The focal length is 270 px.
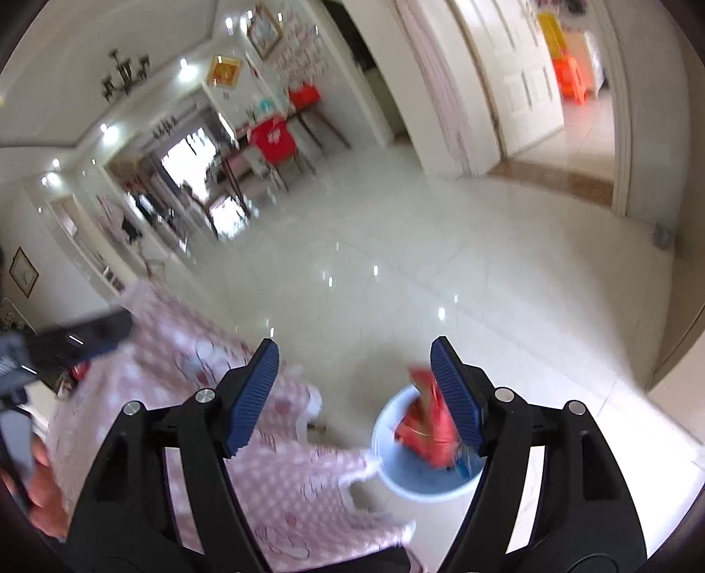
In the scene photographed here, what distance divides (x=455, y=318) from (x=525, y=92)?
146.9cm

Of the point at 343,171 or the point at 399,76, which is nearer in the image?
the point at 399,76

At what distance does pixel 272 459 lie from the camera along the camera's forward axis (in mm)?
246

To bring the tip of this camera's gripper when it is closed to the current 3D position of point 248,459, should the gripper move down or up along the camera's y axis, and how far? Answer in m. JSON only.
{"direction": "down", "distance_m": 0.172}

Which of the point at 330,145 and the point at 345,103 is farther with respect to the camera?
the point at 330,145

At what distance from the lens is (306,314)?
119.0cm

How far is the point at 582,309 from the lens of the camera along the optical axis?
616 millimetres

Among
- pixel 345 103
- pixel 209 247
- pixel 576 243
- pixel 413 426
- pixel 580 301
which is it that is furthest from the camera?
pixel 209 247

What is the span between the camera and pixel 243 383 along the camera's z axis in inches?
3.15

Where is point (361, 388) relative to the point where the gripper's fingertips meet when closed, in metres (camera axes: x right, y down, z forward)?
(0.017, 0.339, 0.688)

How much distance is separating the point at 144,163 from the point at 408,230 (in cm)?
491.0

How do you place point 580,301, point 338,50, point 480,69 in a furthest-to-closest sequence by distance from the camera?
point 338,50, point 480,69, point 580,301

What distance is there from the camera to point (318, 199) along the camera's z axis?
2.10 meters

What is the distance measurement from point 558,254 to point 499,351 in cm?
44.6

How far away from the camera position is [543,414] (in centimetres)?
7.0

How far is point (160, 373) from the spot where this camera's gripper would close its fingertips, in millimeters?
210

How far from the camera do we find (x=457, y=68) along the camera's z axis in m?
0.98

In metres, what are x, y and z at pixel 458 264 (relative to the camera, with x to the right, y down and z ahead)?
(0.397, -0.025, 0.995)

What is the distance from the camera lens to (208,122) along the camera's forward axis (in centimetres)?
375.6

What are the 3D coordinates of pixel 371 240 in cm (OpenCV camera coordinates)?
(8.0, -15.5, 137.2)

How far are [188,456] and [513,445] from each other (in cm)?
8.7

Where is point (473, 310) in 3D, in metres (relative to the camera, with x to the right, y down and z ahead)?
(0.388, 0.128, 0.828)

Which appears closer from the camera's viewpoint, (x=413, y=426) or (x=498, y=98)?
(x=413, y=426)

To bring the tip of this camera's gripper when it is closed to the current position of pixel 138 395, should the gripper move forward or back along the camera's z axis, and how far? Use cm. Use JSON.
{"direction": "forward", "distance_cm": 3.4}

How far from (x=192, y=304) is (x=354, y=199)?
1497 millimetres

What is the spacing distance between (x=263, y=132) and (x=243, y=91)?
6.296 feet

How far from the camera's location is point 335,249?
1.46 m
